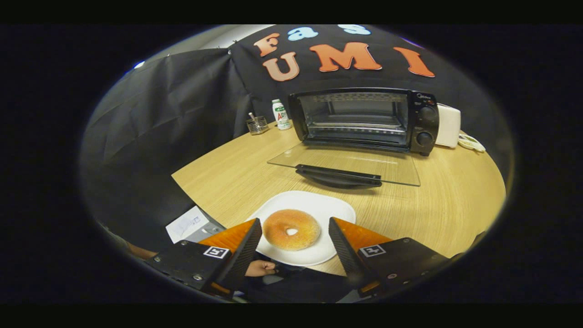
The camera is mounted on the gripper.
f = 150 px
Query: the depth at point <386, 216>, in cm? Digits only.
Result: 17.9
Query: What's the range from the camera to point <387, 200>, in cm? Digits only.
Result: 20.1
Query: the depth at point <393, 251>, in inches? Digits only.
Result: 2.5
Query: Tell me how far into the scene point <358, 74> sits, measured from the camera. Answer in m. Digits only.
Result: 0.630
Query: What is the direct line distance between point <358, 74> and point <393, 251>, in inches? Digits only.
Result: 37.3
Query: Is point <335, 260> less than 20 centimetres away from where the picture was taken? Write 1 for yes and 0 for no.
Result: 1
